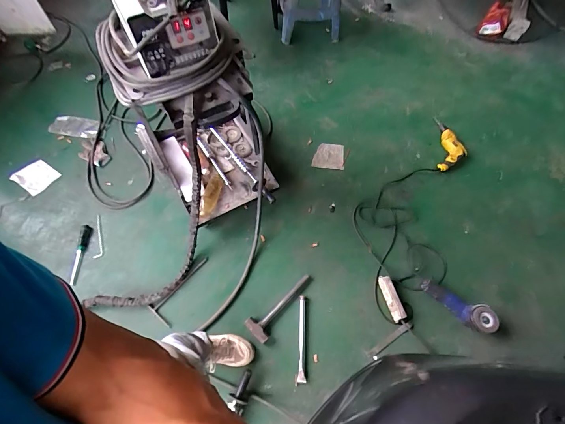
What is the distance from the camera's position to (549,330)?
1.33m

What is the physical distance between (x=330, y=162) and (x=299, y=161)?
6.33 inches

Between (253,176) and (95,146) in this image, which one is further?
(95,146)

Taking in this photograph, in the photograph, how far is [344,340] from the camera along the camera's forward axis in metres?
1.26

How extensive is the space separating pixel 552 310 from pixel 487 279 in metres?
0.31

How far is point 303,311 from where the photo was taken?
1296mm

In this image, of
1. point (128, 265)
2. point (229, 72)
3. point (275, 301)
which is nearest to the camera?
point (229, 72)

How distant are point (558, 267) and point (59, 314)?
189.1cm

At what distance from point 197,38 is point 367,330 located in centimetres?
121.8

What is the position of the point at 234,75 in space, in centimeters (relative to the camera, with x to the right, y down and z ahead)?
(-15.2, -43.7, 100.1)

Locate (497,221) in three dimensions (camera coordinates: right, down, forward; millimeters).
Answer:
(1030, 44, 1499)

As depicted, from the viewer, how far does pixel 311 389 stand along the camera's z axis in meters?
1.18

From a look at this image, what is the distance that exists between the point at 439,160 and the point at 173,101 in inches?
51.95

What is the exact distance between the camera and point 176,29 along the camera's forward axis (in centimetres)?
89.5

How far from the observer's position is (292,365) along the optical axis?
1192mm

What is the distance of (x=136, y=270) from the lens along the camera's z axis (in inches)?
55.85

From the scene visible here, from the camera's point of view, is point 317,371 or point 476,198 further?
point 476,198

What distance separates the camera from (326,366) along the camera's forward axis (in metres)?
1.21

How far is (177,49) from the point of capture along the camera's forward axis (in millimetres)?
906

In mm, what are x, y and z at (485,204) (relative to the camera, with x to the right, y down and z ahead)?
(987, -36, 1523)

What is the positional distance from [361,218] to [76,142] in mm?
1582

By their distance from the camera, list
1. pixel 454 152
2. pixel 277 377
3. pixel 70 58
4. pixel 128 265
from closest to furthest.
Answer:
1. pixel 277 377
2. pixel 128 265
3. pixel 454 152
4. pixel 70 58

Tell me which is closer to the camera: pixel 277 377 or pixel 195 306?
pixel 277 377
